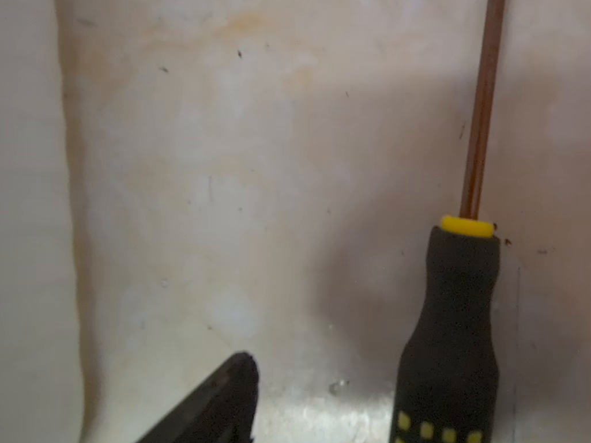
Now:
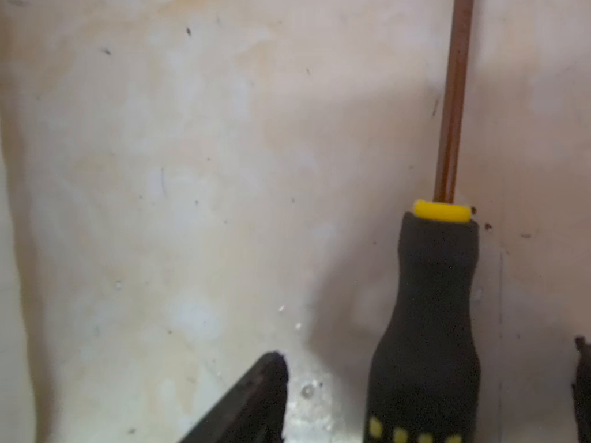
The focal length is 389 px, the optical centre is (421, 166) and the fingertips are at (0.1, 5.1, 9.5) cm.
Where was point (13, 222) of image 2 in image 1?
[73, 221]
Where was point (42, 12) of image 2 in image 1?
[108, 32]
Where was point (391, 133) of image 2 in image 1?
[421, 152]
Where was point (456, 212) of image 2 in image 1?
[480, 227]
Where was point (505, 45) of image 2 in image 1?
[527, 76]
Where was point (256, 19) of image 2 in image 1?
[301, 45]
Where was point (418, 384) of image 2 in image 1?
[443, 384]
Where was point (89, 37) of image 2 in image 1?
[148, 55]
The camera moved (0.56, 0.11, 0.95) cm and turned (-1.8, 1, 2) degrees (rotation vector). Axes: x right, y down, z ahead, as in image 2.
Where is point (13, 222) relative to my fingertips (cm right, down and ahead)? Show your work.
Match in image 1: (73, 221)
Lens distortion: small
With the camera's turn undone = (73, 221) rotated by (1.8, -1, -2) degrees = (64, 222)
Parallax in x = 64 − 13 = 51 px
Pixels from centre = 64 − 421 = -357 px
Depth = (focal length × move right − pixels from centre × move ahead) ÷ parallax = (389 × 0.56 − (-357) × 0.95) ÷ 51 = (217.84 − (-339.15)) ÷ 51 = 556.99 ÷ 51 = 10.9 cm
Right of the camera = (x − centre x) × depth ÷ focal length = (13 − 421) × 10.9 ÷ 389 = -11.4 cm
Down from the camera = (y − centre y) × depth ÷ focal length = (222 − 166) × 10.9 ÷ 389 = 1.6 cm
Offset = (right, down, depth) − fingertips = (-11.4, 1.6, 10.9) − (0.1, 5.1, 9.5) = (-11.5, -3.5, 1.4) cm
Would closing now pinch that exact spot? no
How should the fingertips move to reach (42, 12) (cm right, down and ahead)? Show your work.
Match in image 1: (108, 32)
Lens distortion: small
With the camera's turn undone = (108, 32) rotated by (1.8, -1, -2) degrees = (88, 28)
Parallax in x = 88 − 42 = 46 px
Pixels from centre = 88 − 421 = -333 px
Depth = (focal length × move right − pixels from centre × move ahead) ÷ parallax = (389 × 0.56 − (-333) × 0.95) ÷ 46 = (217.84 − (-316.35)) ÷ 46 = 534.19 ÷ 46 = 11.6 cm
Right of the camera ≈ -11.4 cm
Down from the camera ≈ -4.3 cm
Offset = (right, down, depth) − fingertips = (-11.4, -4.3, 11.6) − (0.1, 5.1, 9.5) = (-11.5, -9.4, 2.1) cm
Would closing now pinch that exact spot? no
